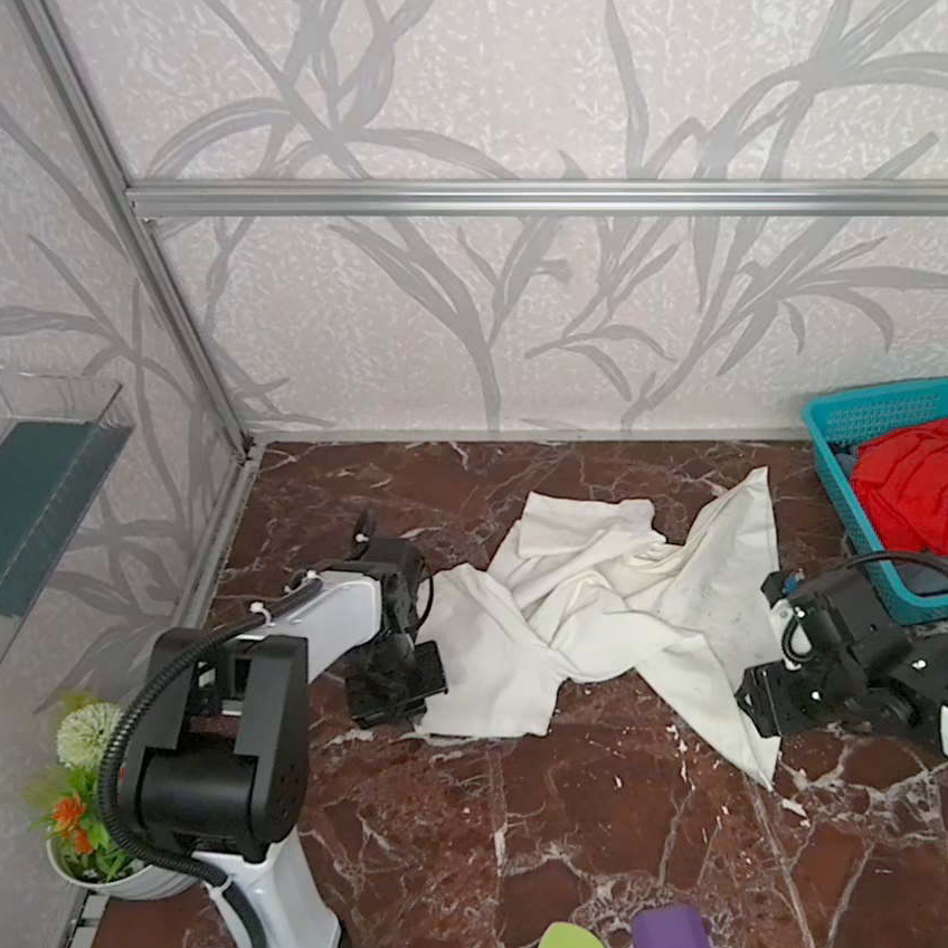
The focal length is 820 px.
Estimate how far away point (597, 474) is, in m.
1.207
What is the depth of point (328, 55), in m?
0.870
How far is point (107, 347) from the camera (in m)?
0.968
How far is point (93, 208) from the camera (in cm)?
94.0
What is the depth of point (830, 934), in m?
0.806
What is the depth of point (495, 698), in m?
0.952
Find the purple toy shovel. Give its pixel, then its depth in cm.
(674, 944), 79.0 cm
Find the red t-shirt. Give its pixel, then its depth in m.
(923, 492), 1.031 m
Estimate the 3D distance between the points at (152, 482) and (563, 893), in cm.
72.9
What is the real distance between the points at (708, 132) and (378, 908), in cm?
90.6
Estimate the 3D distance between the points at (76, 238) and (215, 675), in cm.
64.1
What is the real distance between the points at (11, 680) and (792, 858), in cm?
80.4
